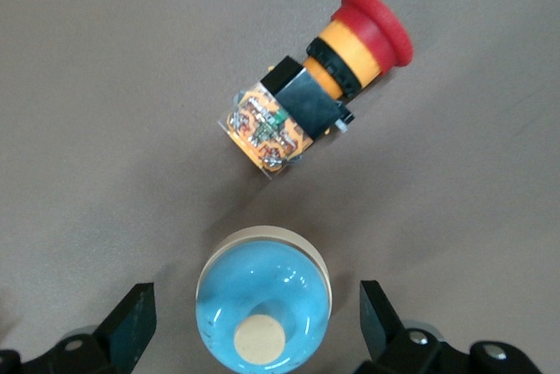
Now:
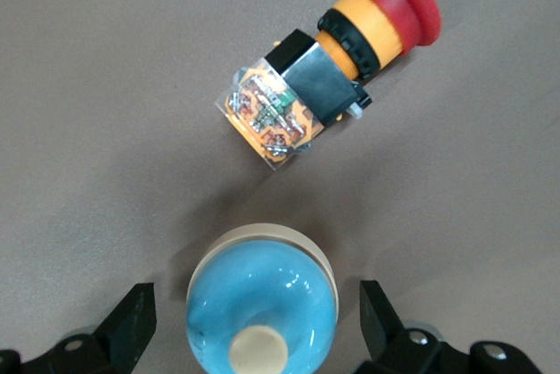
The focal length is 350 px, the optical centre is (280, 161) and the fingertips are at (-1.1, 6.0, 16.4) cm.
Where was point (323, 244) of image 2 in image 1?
[318, 243]
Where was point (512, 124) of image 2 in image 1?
[485, 132]
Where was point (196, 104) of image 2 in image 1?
[201, 120]
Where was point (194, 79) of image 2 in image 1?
[199, 99]
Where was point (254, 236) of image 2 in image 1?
[255, 237]
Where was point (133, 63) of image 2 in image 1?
[145, 85]
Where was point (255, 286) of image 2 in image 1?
[257, 281]
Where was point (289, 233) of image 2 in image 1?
[286, 234]
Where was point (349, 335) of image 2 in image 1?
[343, 325]
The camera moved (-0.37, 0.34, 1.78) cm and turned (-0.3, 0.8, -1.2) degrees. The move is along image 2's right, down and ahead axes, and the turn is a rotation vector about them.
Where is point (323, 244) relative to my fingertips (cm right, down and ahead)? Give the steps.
Match in image 1: (318, 243)
Lens distortion: small, but the shift is too small to rely on once the turn is undone
Depth by eye ≈ 15.4 cm
Right of the camera = (x - centre x) · depth / focal length = (323 - 280) · 15.4 / 350 = 1.9 cm
Down from the camera = (y - centre y) · depth / focal length = (244 - 161) · 15.4 / 350 = 3.7 cm
Offset = (right, down, depth) - fingertips = (1.9, 3.7, 15.4) - (-1.1, 6.0, 16.4) = (3.0, -2.3, -1.0) cm
Would closing now pinch that exact spot? no
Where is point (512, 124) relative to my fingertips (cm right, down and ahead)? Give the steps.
Match in image 1: (485, 132)
Lens distortion: small
With the camera's turn undone = (485, 132) rotated by (0.3, -0.8, 1.2) degrees = (479, 135)
Disparity in x = 479 - 512 = -33 px
Pixels from centre = 479 - 280 = 199 px
Depth = (focal length · move right - pixels from centre · move ahead) / disparity = (350 · (-0.37) - 199 · 1.78) / (-33) = (-129.5 - 354.22) / (-33) = -483.72 / (-33) = 14.7 cm
Right of the camera ≈ 9.9 cm
Down from the camera ≈ -1.5 cm
Offset = (right, down, depth) - fingertips = (9.9, -1.5, 14.7) - (-1.1, 6.0, 16.4) = (11.0, -7.5, -1.7) cm
Would closing now pinch that exact spot? no
